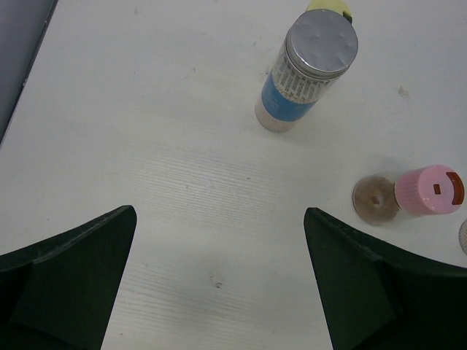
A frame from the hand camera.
Relative to my gripper, is the silver-lidded blue-label bottle at column 318, row 50 on the left or the right? Use a full sentence.

With the gripper as reference, the silver-lidded blue-label bottle at column 318, row 50 sits to the right.

What is the depth gap between the gripper fingertips and the silver-lidded blue-label bottle at column 318, row 50, along the approach direction only? Use a full sentence.

The silver-lidded blue-label bottle at column 318, row 50 lies ahead of the gripper tips, along the gripper axis, by 5.4 inches.

From the tips of the fingers, how far is it to the pink-capped bottle at column 387, row 197? Use a full sentence.

Measured at the fingertips, my distance to the pink-capped bottle at column 387, row 197 is 9.2 inches.

